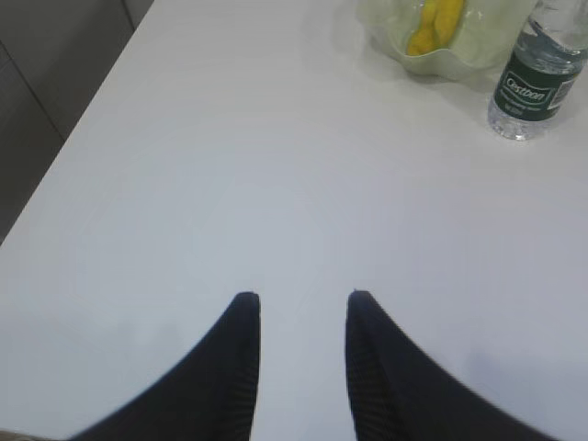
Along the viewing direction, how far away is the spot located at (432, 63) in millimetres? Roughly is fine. It's about 471 millimeters away.
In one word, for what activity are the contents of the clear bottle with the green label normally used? Drinking
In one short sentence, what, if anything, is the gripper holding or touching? The gripper is not holding anything.
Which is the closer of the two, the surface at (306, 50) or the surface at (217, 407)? Closer: the surface at (217, 407)
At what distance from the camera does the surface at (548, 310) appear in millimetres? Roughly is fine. 350 millimeters from the camera.
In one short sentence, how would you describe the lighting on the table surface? The table surface is lit brightly and fairly evenly.
